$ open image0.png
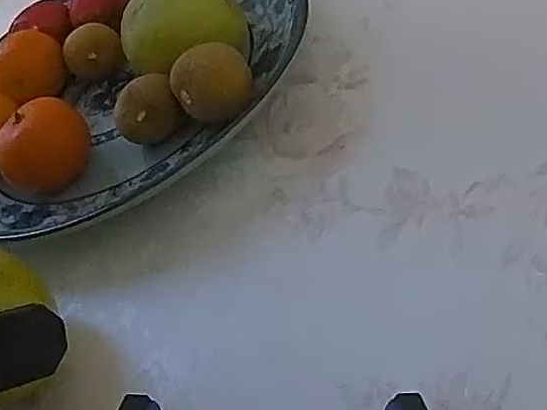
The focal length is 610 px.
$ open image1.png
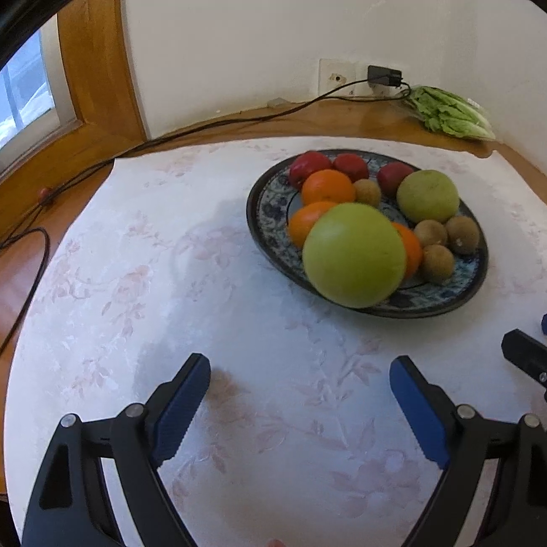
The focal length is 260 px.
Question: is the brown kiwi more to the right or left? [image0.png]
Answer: left

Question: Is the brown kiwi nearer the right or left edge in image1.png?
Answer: right

